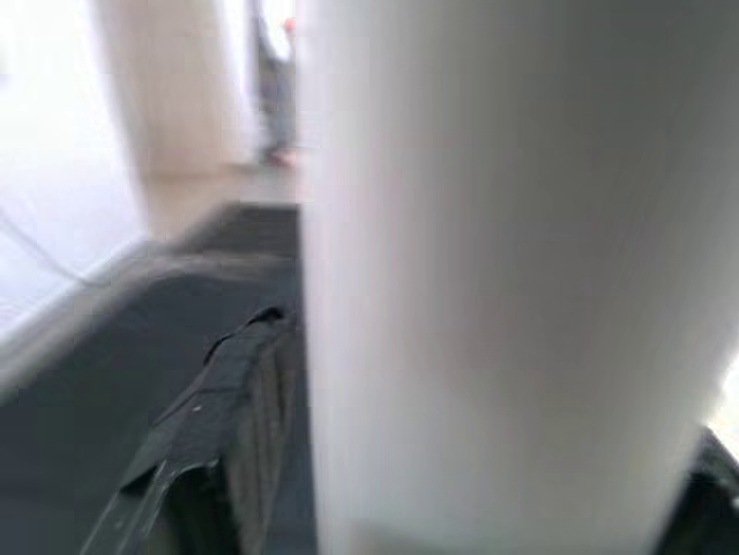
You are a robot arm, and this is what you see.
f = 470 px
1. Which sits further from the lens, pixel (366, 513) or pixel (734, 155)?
Pixel (366, 513) is deeper.
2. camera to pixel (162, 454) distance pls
6.1 centimetres or so.
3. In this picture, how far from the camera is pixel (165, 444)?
Maybe 6.2 centimetres.
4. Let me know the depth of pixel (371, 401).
6.1 centimetres, roughly.
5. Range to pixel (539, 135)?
The camera is 4.7 centimetres from pixel (539, 135).
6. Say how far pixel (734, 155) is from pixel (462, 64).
approx 2.9 centimetres
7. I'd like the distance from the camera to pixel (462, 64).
4.6 centimetres from the camera.
